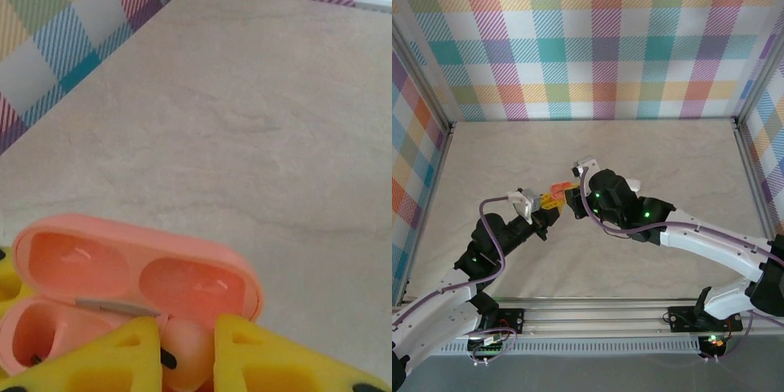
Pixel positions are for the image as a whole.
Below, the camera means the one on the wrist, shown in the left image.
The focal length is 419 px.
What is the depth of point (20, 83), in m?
0.63
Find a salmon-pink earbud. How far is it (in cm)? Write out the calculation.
Position in the image: (184, 356)
Edge pixels: (184, 318), (193, 391)
Size in the image = √((193 - 184)² + (391 - 318)²) = 74 px
True size ≈ 1.6 cm
Distance from the camera = focal length × true size / size in the image = 419 × 1.6 / 74 = 9.1 cm
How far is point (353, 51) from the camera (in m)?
0.52
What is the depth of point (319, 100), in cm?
48.8
